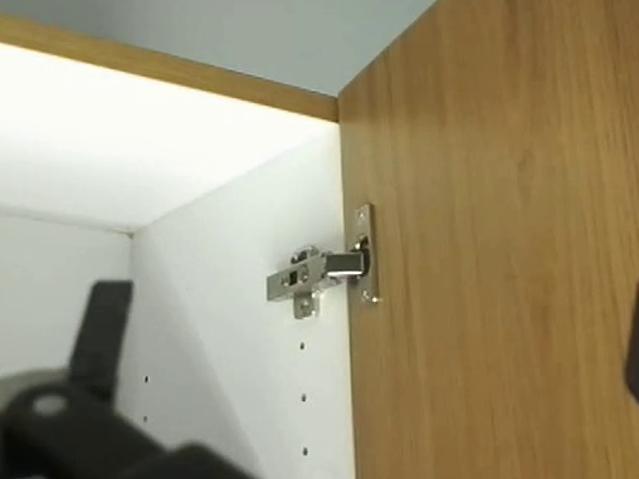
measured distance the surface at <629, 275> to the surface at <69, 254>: 527 mm
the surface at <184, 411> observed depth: 698 mm
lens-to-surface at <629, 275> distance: 355 mm
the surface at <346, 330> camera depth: 548 mm
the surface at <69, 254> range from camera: 770 mm
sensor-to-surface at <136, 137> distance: 594 mm
